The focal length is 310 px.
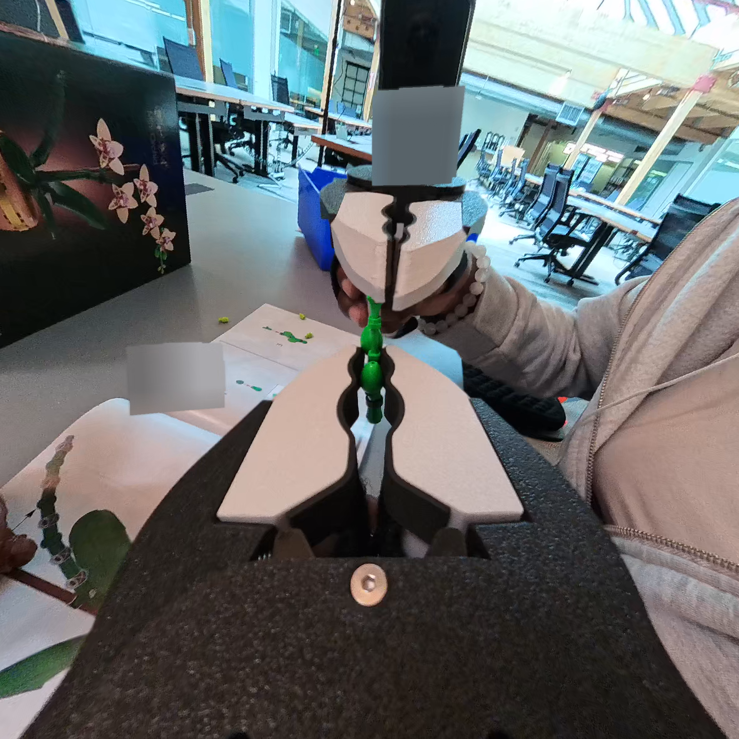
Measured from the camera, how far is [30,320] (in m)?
0.250

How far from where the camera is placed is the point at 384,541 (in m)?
0.197

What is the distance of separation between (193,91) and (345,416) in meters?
2.875

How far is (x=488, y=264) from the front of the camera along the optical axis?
0.258 m

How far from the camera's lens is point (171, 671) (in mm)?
41

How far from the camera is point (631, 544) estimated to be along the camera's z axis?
0.181m

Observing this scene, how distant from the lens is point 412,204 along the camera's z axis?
0.520 ft

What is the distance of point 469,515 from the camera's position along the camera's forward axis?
0.063 meters

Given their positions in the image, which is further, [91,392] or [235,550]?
[91,392]

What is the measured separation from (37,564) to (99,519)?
26 millimetres

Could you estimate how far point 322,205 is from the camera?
0.155 m

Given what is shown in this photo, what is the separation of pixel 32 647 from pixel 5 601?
26 millimetres

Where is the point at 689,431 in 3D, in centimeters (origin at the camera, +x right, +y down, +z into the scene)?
(19.2, 3.7, 18.7)

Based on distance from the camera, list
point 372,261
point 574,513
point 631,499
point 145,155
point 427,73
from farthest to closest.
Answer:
point 145,155, point 631,499, point 427,73, point 372,261, point 574,513

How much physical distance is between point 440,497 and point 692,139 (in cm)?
790.6

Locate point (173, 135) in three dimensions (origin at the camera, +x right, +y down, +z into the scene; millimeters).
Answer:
(-203, -242, 320)

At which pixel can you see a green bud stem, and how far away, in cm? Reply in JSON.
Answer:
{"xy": [371, 376], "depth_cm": 12.2}

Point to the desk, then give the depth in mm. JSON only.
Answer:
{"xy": [248, 256], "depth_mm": 475}

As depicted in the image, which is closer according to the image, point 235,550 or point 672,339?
point 235,550
